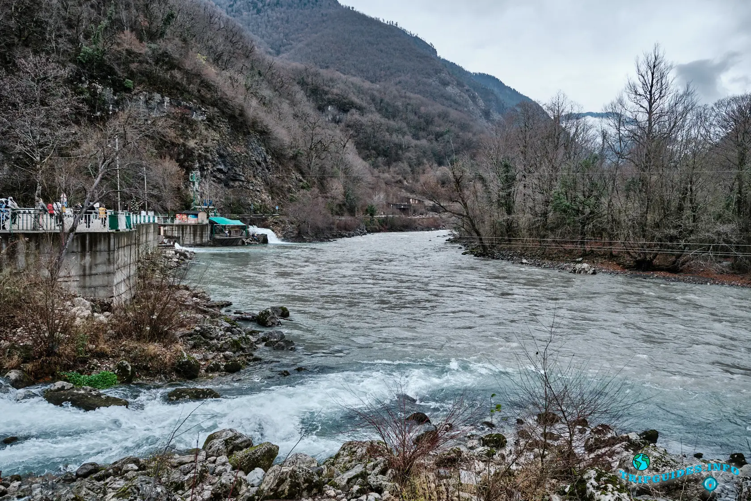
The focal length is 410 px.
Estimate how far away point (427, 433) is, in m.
5.277
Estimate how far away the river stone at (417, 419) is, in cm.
690.2
